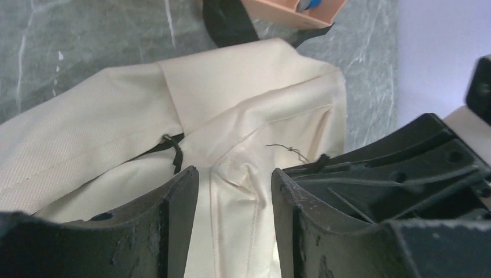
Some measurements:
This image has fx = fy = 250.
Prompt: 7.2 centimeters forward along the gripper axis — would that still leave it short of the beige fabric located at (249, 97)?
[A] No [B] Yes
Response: B

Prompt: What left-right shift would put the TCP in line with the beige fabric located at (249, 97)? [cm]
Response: Right by 1.0 centimeters.

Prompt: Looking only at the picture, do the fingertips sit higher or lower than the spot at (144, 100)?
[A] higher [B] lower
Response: B

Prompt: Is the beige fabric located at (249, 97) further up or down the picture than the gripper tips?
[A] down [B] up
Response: B

